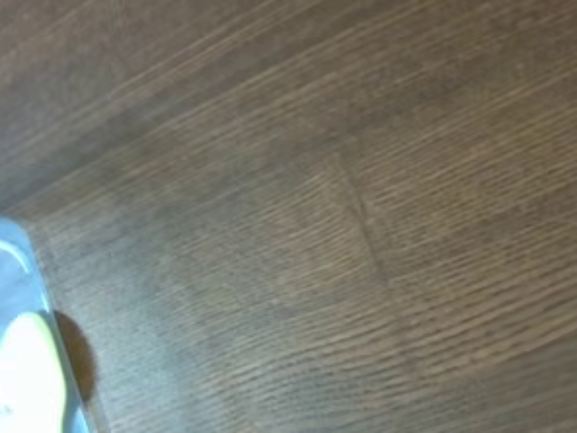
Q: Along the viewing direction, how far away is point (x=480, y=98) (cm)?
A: 23.9
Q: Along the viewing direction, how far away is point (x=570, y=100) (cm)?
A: 22.7
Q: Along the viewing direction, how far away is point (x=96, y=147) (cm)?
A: 30.2
